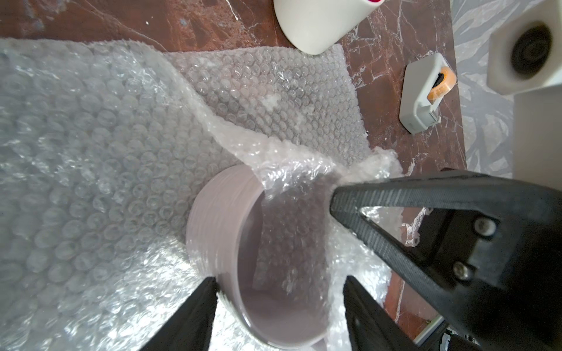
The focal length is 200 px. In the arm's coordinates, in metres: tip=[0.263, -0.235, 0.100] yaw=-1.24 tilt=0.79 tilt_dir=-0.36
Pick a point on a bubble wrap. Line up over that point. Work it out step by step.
Bubble wrap: at (118, 138)
Going straight down, the gripper lands at: (224, 247)
Gap right in the image: about -0.076 m
Gap up in the image: about 0.078 m
Image right, in the arm's axes = (cos(yaw), sin(yaw)) = (cos(-1.24), sin(-1.24)) = (0.325, -0.946)
Image up, in the arm's axes = (-sin(yaw), cos(yaw)) = (0.946, 0.325)
Move = gap right * image right + gap up * image up = -0.076 * (0.325, -0.946) + 0.078 * (0.946, 0.325) = (0.049, 0.097) m
Target = tip + move = (0.263, -0.235) + (0.049, 0.097) = (0.312, -0.138) m
Length of the move = sqrt(0.049^2 + 0.097^2) = 0.109 m
Already lined up (within 0.02 m)? 0.109 >= 0.02, so no
